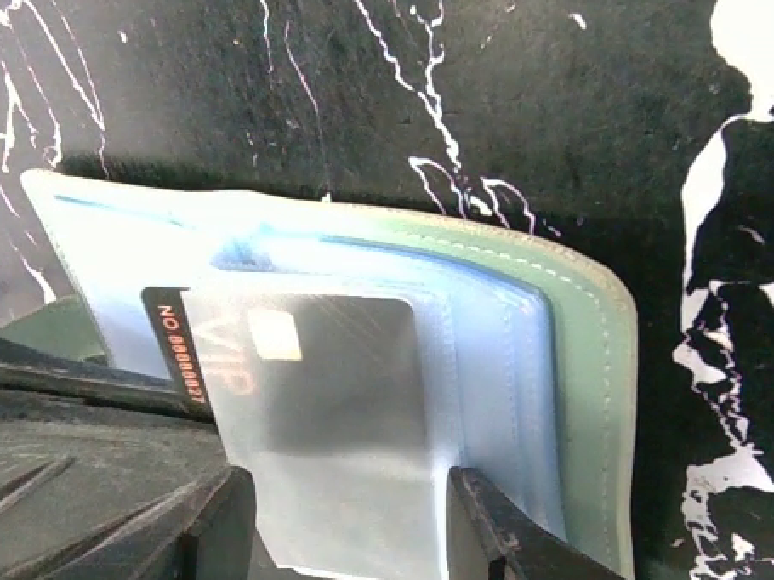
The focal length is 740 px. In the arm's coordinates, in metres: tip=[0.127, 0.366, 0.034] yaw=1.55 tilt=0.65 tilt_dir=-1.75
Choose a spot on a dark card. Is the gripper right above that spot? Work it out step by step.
Dark card: pixel (315, 380)
Spot straight below the gripper: (365, 462)
Error right in the picture ≈ -0.010 m
Error up in the picture ≈ 0.019 m
Picture right, in the arm's axes = (cos(yaw), sin(yaw)) = (cos(1.55), sin(1.55)) = (0.021, 1.000)
Picture up, in the arm's axes = (-sin(yaw), cos(yaw)) = (-1.000, 0.021)
Move = error right * picture right + error up * picture up = -0.010 * (0.021, 1.000) + 0.019 * (-1.000, 0.021) = (-0.019, -0.010) m
Target = tip + move = (0.127, 0.366) + (-0.019, -0.010) = (0.108, 0.356) m
Length of the move = sqrt((-0.019)^2 + (-0.010)^2) = 0.021 m
Lined up (within 0.02 m)? 0.021 >= 0.02, so no
